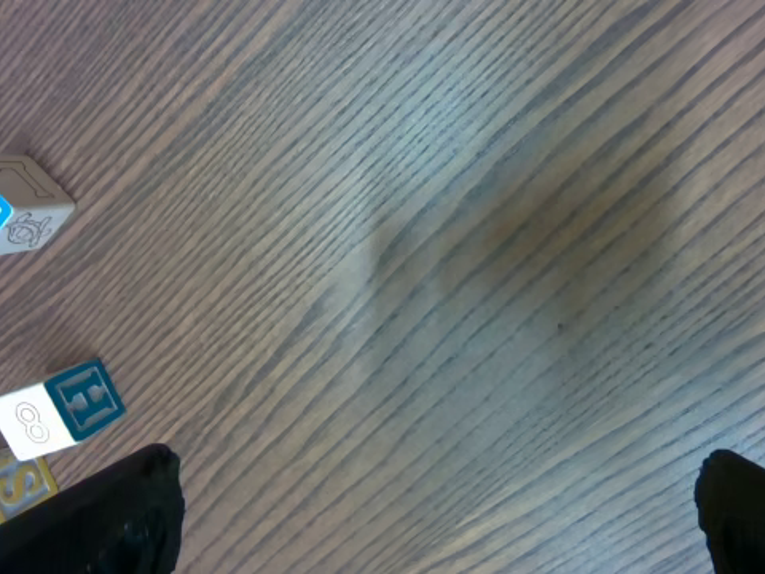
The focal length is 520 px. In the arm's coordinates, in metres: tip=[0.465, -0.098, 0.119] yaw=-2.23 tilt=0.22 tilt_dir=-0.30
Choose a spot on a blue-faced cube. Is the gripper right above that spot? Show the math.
Blue-faced cube: at (7, 204)
Going straight down, the gripper lands at: (476, 303)
Error right in the picture ≈ -0.186 m
Error up in the picture ≈ 0.041 m
Picture right, in the arm's axes = (cos(yaw), sin(yaw)) = (cos(-2.23), sin(-2.23)) = (-0.612, -0.790)
Picture up, in the arm's axes = (-sin(yaw), cos(yaw)) = (0.790, -0.612)
Move = error right × picture right + error up × picture up = -0.186 × (-0.612, -0.790) + 0.041 × (0.790, -0.612) = (0.146, 0.122) m
Goal = tip + move = (0.465, -0.098) + (0.146, 0.122) = (0.611, 0.024) m
Length of the move = √(0.146² + 0.122²) = 0.190 m
Lined up (within 0.02 m)? 0.190 ≥ 0.02, so no
